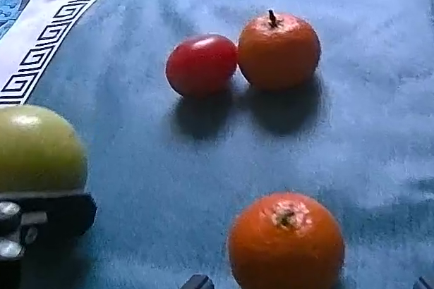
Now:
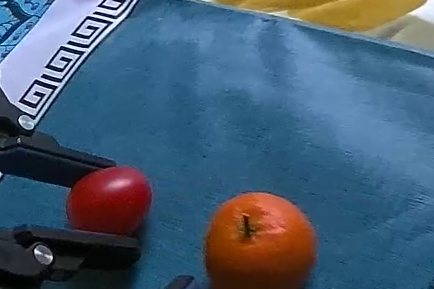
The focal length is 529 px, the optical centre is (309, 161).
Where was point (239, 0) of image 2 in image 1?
hidden
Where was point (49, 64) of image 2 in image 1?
[40, 38]
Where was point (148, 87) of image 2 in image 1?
[139, 22]
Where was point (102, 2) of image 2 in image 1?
out of view
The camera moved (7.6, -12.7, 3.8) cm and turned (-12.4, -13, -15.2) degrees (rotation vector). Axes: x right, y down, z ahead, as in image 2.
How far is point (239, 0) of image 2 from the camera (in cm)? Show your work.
In image 1: hidden, so can't triangulate
Estimated depth ≈ 56.6 cm
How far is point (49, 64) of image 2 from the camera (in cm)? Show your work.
In image 1: (40, 38)
Lens distortion: too large to triangulate
Estimated depth ≈ 27.0 cm
